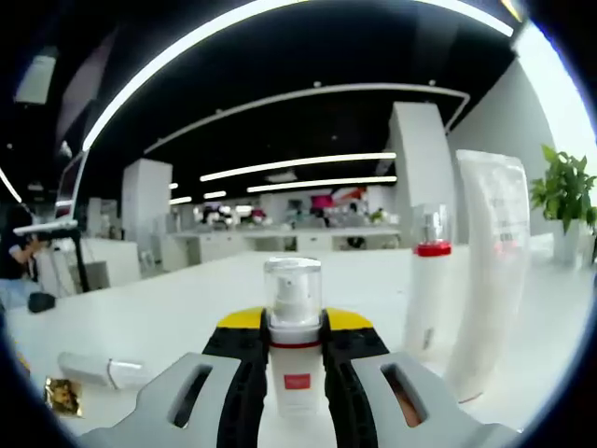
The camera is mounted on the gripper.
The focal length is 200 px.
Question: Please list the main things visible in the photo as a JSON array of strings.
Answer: ["gripper", "bottles", "white table", "green plant", "white pouch or tube", "ceiling lights", "person"]

Question: Estimate the camera's range to the point at x=346, y=127. Round it.
Answer: 11 ft

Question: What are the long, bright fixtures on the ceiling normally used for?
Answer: They are normally used to illuminate the room.

Question: For this image, determine the depth of the point at x=429, y=106. Round it.
Answer: 7 ft

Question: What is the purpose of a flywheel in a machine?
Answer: A flywheel stores rotational energy and helps to keep a machine's speed steady.

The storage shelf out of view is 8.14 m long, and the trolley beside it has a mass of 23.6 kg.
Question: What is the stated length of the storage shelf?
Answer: The stated length of the storage shelf is 8.14 m.

Question: Quick one: depth of the white table seen at x=187, y=318? Round it.
Answer: 1 ft

Question: I need to know: is the small pump bottle seen at x=295, y=345 over 0.4 ft from the camera? Reply YES or NO.
Answer: NO

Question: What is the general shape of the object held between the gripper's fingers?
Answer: Roughly cylindrical.

